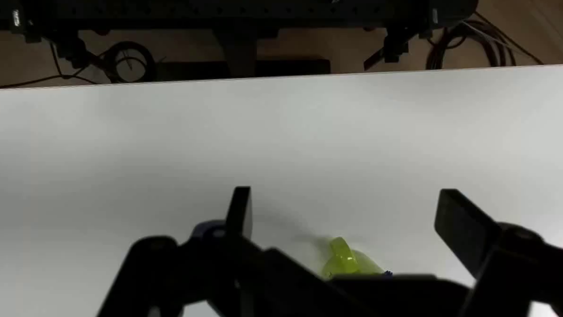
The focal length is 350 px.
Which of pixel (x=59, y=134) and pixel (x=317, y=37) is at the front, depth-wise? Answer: pixel (x=59, y=134)
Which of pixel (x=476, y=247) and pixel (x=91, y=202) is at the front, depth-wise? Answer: pixel (x=476, y=247)
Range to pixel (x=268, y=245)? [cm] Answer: 50.9
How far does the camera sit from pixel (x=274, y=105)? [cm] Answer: 50.0
